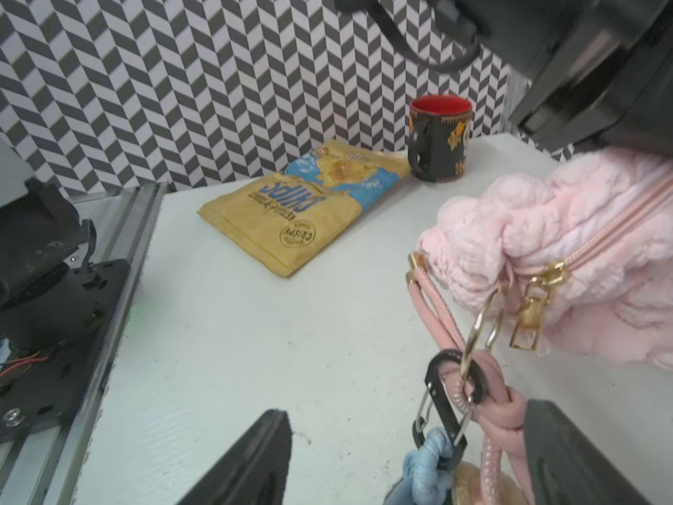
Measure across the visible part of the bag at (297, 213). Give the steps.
Real size ~ 28.8 cm
Edge pixels: (237, 244), (405, 159)
Apparent size = sqrt((405 - 237)**2 + (244 - 159)**2) = 188 px
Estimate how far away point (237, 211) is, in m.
0.457
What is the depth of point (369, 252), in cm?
40.6
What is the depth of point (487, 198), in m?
0.146
